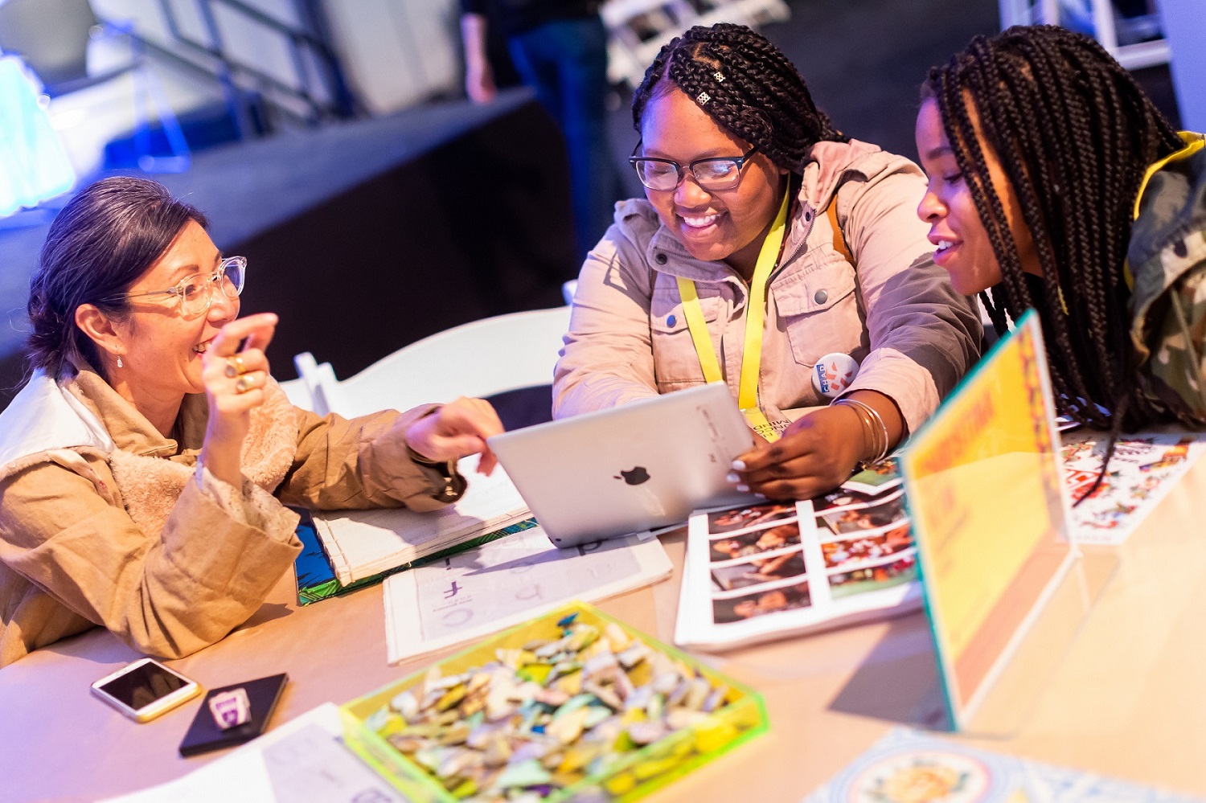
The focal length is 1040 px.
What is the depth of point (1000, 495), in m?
0.916
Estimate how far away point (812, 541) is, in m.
1.170
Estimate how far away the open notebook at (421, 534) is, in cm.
154.6
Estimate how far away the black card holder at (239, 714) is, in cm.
112.8
